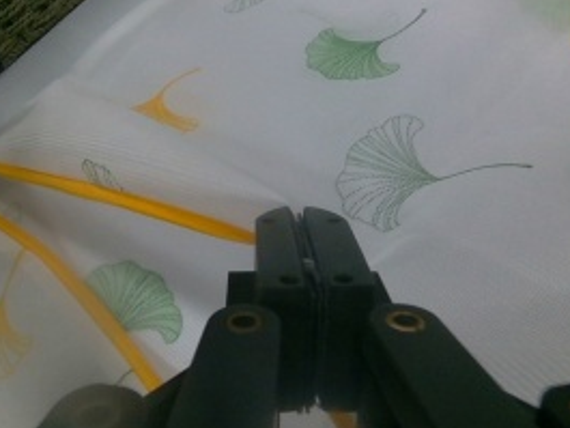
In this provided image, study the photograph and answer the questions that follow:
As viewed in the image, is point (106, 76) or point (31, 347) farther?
point (106, 76)

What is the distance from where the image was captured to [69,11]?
30.7cm

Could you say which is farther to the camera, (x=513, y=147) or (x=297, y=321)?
(x=513, y=147)

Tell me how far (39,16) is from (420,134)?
254 millimetres

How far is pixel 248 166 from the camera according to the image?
0.209m

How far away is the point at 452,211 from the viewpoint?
0.179 m

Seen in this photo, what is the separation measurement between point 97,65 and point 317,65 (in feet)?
0.435

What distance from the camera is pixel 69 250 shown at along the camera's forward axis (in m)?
0.206

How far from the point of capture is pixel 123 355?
6.97 inches

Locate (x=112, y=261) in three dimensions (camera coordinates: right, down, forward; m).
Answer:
(-0.075, 0.021, 0.199)

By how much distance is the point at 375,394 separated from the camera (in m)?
0.075

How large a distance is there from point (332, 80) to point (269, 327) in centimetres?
17.4

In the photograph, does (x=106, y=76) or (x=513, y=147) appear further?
(x=106, y=76)

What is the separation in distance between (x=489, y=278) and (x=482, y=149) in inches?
2.13

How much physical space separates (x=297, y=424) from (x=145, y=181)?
0.399ft

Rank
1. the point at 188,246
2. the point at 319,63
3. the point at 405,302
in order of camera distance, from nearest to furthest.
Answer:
the point at 405,302, the point at 188,246, the point at 319,63

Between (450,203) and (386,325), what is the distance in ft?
0.395

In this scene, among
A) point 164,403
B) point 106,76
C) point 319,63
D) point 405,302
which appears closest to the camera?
point 164,403

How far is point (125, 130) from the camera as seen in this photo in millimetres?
224

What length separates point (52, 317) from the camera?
0.192m

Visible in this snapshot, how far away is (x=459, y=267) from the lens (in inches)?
6.62

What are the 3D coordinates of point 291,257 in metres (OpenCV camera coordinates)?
(0.001, 0.008, 0.091)

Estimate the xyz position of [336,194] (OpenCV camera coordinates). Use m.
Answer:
(0.021, -0.008, 0.193)
